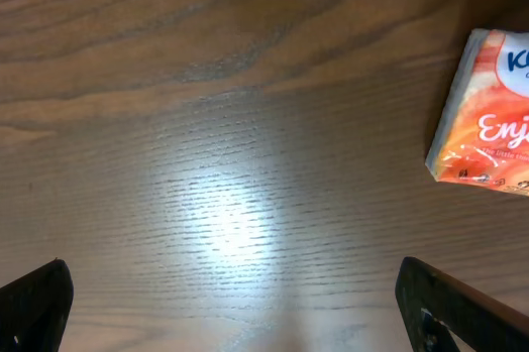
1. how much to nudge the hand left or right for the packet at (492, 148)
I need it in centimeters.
My estimate is 11.8 cm to the right.
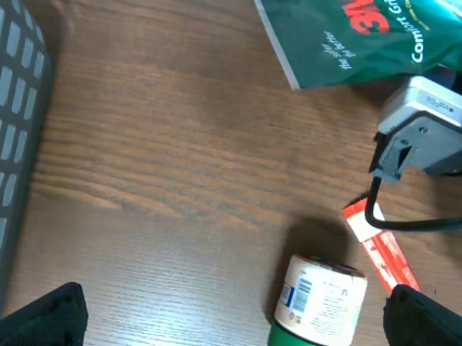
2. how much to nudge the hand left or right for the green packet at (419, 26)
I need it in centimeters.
My estimate is 14.0 cm to the right.
